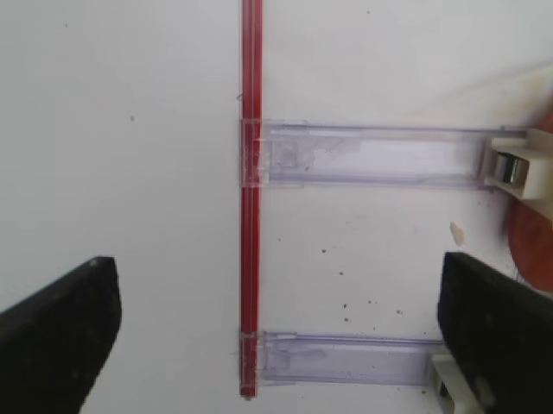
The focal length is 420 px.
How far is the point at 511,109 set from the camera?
0.23 m

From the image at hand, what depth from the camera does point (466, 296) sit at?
3.68 inches

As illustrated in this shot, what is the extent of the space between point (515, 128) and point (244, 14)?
15.6 centimetres

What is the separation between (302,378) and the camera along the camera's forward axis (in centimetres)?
28.5

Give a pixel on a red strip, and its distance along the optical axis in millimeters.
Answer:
(251,198), 247 millimeters

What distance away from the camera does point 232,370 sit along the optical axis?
0.28m

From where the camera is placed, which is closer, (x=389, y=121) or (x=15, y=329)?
(x=15, y=329)

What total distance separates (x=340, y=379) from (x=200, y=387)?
95mm

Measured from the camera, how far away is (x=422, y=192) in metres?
0.24

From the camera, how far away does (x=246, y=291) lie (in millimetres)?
266

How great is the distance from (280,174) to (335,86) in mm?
57

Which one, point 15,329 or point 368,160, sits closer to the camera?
point 15,329

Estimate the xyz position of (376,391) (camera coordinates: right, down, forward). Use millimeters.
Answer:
(66, 137, 287)

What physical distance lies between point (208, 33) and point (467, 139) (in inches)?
5.88

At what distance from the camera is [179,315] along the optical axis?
27.3 centimetres

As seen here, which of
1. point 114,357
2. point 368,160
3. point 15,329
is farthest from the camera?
point 368,160

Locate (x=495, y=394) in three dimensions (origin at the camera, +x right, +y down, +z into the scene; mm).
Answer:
(41, 39, 81)

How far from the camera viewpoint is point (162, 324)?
0.903 ft
